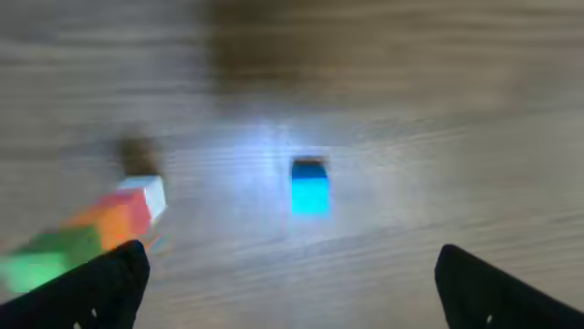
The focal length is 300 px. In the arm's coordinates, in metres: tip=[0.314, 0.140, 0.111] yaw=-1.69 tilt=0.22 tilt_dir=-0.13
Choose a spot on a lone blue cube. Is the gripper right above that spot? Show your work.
Lone blue cube: at (310, 188)
Going straight down, the gripper lands at: (292, 159)
Offset right in the picture: about 0.013 m
Offset up in the picture: about -0.013 m
Picture right, in the arm's axes = (cos(yaw), sin(yaw)) = (cos(-1.69), sin(-1.69)) = (-0.119, -0.993)
Picture up, in the arm's axes = (-sin(yaw), cos(yaw)) = (0.993, -0.119)
Move = offset right * picture right + offset up * picture up = 0.013 * (-0.119, -0.993) + (-0.013) * (0.993, -0.119) = (-0.014, -0.011) m
Target = tip + move = (0.314, 0.140) + (-0.014, -0.011) = (0.300, 0.129) m
Length of the move = sqrt((-0.014)^2 + (-0.011)^2) = 0.018 m
Lined up (within 0.02 m)? 0.018 < 0.02, so yes
